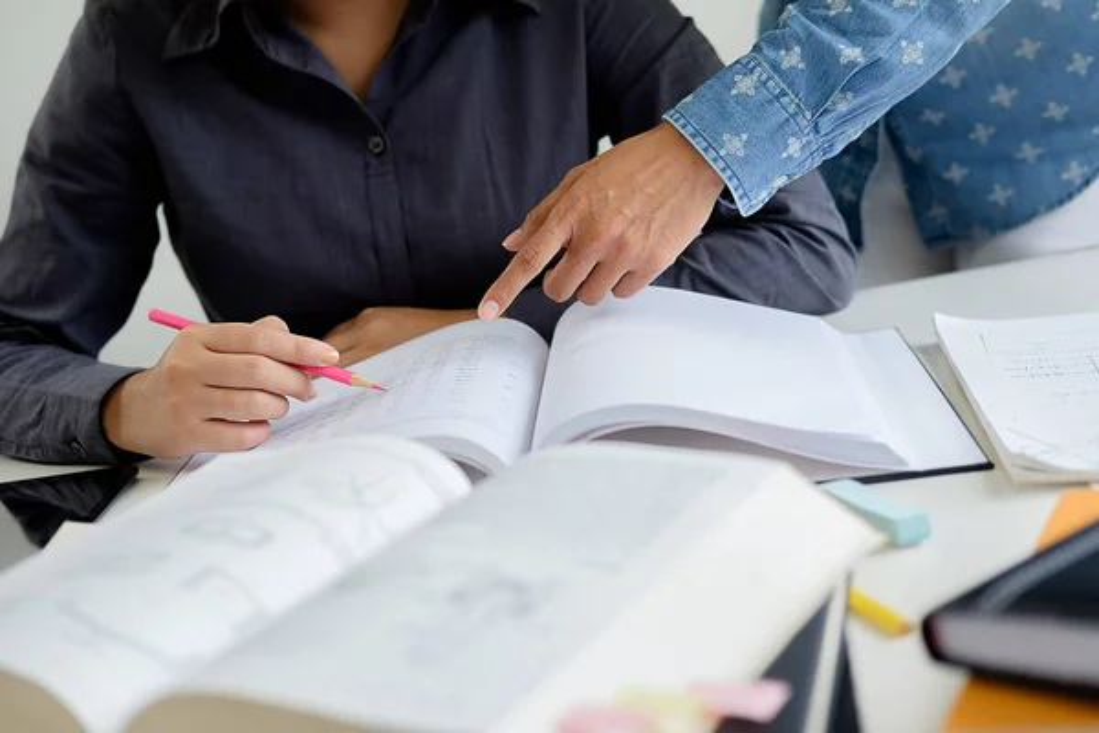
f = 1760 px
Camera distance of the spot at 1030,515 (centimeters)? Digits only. 76
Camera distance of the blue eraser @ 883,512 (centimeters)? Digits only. 75
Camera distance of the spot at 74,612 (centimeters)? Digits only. 62
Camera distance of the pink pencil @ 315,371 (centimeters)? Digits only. 88
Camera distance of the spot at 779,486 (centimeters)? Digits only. 63
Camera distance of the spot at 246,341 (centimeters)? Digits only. 88
